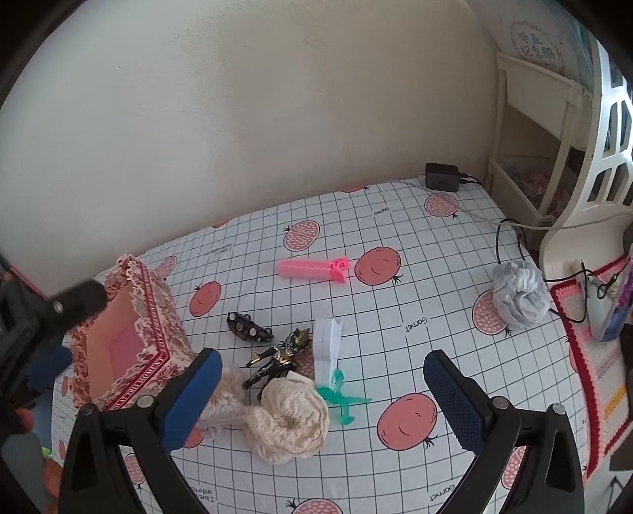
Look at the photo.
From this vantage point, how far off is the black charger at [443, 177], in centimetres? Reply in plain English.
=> The estimated depth of the black charger at [443, 177] from the camera is 36.3 centimetres.
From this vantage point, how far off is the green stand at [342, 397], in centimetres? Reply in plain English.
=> The estimated depth of the green stand at [342, 397] from the camera is 24.7 centimetres.
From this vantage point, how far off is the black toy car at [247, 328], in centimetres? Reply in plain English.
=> The estimated depth of the black toy car at [247, 328] from the camera is 32.0 centimetres.
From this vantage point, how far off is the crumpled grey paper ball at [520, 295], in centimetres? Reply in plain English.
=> The estimated depth of the crumpled grey paper ball at [520, 295] from the camera is 23.5 centimetres.
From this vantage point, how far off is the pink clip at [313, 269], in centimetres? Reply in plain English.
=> The estimated depth of the pink clip at [313, 269] from the camera is 34.6 centimetres.
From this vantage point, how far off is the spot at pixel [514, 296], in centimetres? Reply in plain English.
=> The estimated depth of the spot at pixel [514, 296] from the camera is 23.8 centimetres.
